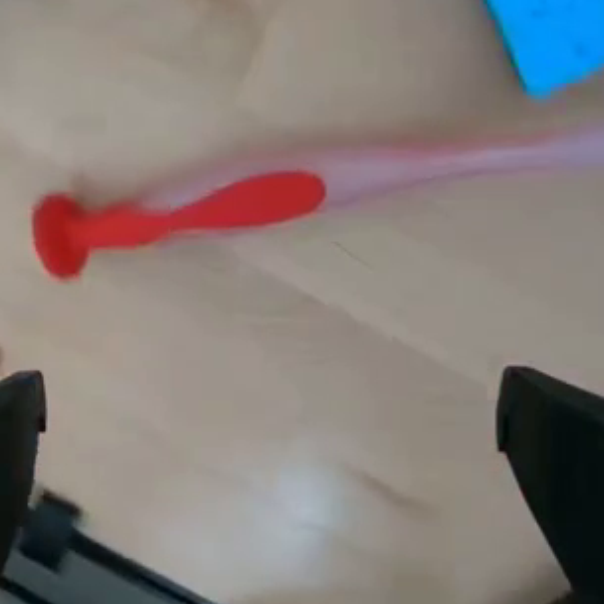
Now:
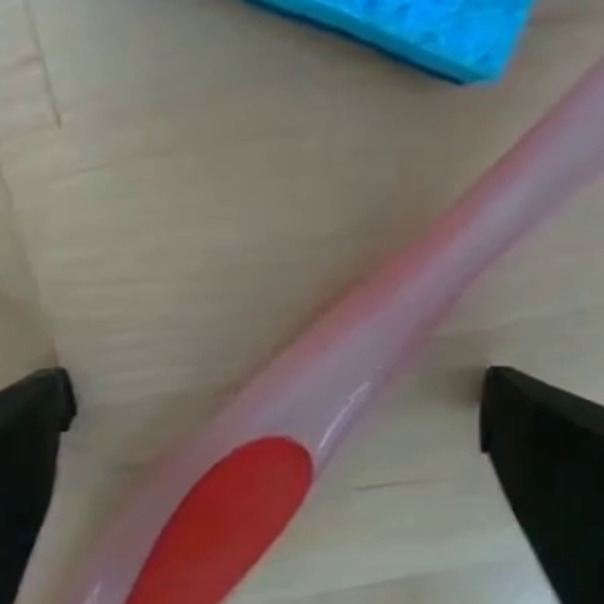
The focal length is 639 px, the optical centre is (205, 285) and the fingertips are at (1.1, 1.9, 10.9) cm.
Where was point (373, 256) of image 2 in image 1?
[429, 133]
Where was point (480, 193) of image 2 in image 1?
[498, 143]
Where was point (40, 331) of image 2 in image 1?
[255, 49]
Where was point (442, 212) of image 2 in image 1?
[480, 137]
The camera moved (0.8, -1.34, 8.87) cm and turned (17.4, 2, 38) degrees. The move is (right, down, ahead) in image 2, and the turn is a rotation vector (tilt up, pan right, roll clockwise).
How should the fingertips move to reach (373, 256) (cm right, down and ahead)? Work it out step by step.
Match in image 1: (429, 133)
Lens distortion: small
Without the rotation = (429, 133) rotated by (-17.4, -2, -38) degrees = (323, 225)
Disparity in x = 323 - 373 = -50 px
Pixels from centre = 323 - 205 = 118 px
Depth = (focal length * move right - pixels from centre * move ahead) / disparity = (639 * 0.8 - 118 * 8.87) / (-50) = (511.2 - 1046.66) / (-50) = -535.46 / (-50) = 10.7 cm
Right of the camera = (x - centre x) * depth / focal length = (373 - 205) * 10.7 / 639 = 2.8 cm
Down from the camera = (y - centre y) * depth / focal length = (256 - 285) * 10.7 / 639 = -0.5 cm
Offset = (right, down, depth) - fingertips = (2.8, -0.5, 10.7) - (1.1, 1.9, 10.9) = (1.7, -2.4, -0.2) cm
Would closing now pinch that exact spot? no
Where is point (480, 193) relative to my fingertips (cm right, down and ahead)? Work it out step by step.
Match in image 1: (498, 143)
Lens distortion: small
Without the rotation = (498, 143) rotated by (-17.4, -2, -38) degrees = (378, 194)
Disparity in x = 378 - 480 = -102 px
Pixels from centre = 378 - 205 = 173 px
Depth = (focal length * move right - pixels from centre * move ahead) / disparity = (639 * 0.8 - 173 * 8.87) / (-102) = (511.2 - 1534.51) / (-102) = -1023.31 / (-102) = 10.0 cm
Right of the camera = (x - centre x) * depth / focal length = (480 - 205) * 10.0 / 639 = 4.3 cm
Down from the camera = (y - centre y) * depth / focal length = (193 - 285) * 10.0 / 639 = -1.4 cm
Offset = (right, down, depth) - fingertips = (4.3, -1.4, 10.0) - (1.1, 1.9, 10.9) = (3.2, -3.3, -0.9) cm
Would closing now pinch that exact spot? no
